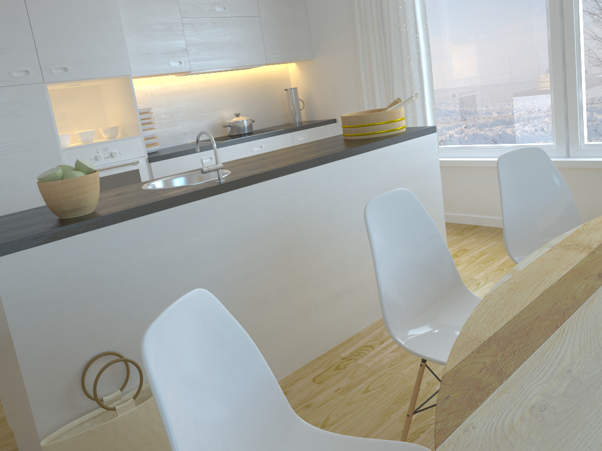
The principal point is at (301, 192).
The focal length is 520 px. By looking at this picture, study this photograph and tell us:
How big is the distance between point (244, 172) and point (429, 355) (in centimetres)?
118

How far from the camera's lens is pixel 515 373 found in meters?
0.93

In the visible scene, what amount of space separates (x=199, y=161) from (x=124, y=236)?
2.29m

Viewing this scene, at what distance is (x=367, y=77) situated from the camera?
4.61 meters

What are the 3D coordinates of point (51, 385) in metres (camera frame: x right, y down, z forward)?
(-0.82, 0.63, 1.70)

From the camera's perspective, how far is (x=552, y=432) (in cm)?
77

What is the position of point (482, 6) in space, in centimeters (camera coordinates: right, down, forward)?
(135, -139, 387)

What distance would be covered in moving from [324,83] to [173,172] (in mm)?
1905

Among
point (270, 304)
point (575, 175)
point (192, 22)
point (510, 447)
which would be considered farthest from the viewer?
point (192, 22)

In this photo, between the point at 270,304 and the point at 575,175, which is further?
the point at 575,175

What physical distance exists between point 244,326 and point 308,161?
0.80 metres

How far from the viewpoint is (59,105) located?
392cm

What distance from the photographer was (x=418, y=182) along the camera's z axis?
3012mm

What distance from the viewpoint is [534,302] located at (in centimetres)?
119

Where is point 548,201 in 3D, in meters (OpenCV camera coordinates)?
(1.05, 0.04, 2.22)

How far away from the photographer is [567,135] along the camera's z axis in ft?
12.0

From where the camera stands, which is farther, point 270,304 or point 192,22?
point 192,22

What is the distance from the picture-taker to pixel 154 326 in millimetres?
951

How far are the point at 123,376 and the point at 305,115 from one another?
12.8ft

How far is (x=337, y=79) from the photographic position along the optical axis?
4.97m

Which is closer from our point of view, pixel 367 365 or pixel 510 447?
pixel 510 447

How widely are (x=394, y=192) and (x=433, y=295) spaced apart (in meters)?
0.38

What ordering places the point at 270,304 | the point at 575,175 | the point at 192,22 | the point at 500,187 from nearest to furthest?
the point at 500,187 → the point at 270,304 → the point at 575,175 → the point at 192,22
